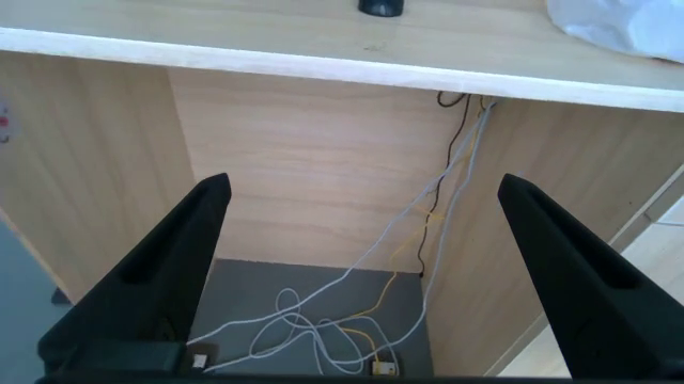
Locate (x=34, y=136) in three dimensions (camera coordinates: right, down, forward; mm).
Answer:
(-395, -77, 445)

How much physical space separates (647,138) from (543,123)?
0.211 m

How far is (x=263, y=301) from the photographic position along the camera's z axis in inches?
46.83

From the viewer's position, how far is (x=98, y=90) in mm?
570

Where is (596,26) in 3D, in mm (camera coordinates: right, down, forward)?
(282, -190, 389)

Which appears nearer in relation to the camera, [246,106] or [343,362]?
[246,106]

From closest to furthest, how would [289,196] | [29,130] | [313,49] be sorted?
1. [313,49]
2. [29,130]
3. [289,196]

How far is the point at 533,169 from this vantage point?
64.7 cm

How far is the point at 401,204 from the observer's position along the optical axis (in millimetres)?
1067

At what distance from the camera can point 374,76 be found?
252 mm

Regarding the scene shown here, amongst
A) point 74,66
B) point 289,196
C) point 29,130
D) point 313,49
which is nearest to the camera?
point 313,49

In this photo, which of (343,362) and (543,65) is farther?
(343,362)

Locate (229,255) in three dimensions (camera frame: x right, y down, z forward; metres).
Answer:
(-0.407, 0.212, 1.254)

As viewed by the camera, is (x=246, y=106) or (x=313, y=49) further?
(x=246, y=106)

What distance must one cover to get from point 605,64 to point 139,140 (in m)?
0.752

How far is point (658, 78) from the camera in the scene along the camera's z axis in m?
0.285

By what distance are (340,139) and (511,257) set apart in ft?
1.591

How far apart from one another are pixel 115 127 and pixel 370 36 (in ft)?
1.772

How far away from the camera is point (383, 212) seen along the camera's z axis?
109.4cm

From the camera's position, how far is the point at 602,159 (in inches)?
19.33

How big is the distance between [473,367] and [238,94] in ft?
2.789

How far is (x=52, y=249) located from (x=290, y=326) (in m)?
0.772

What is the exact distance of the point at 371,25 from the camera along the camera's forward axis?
0.333 m
